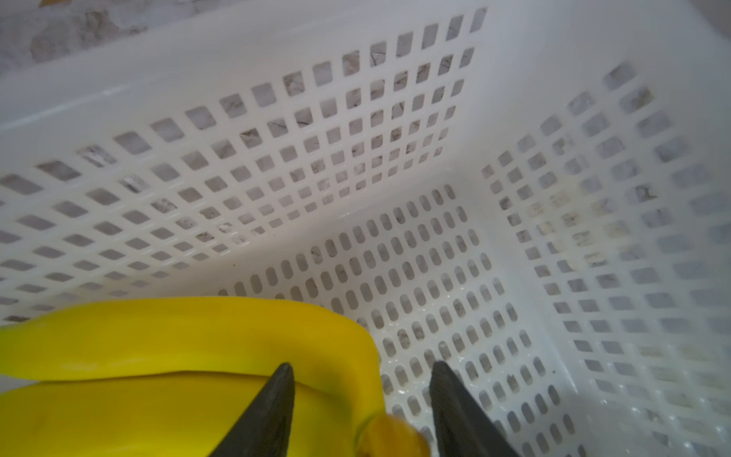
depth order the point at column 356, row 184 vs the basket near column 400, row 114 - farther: the point at column 356, row 184
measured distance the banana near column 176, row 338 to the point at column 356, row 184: 103 millimetres
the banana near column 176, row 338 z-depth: 110 millimetres
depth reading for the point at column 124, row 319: 109 millimetres
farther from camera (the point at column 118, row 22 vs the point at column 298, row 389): the point at column 118, row 22
